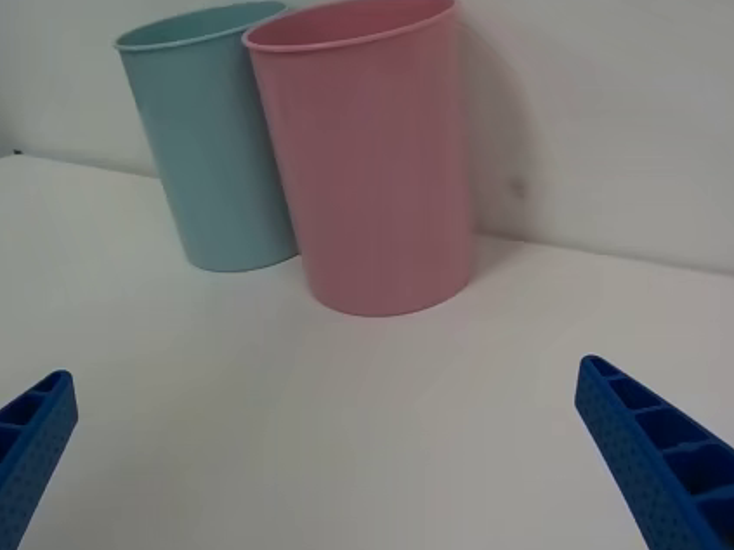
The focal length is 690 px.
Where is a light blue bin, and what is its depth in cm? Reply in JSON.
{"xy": [214, 153], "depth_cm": 59.3}
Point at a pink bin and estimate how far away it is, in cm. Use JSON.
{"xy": [372, 160], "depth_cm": 48.3}
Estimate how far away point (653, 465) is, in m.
0.114
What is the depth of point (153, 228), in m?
0.773
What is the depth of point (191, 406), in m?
0.484
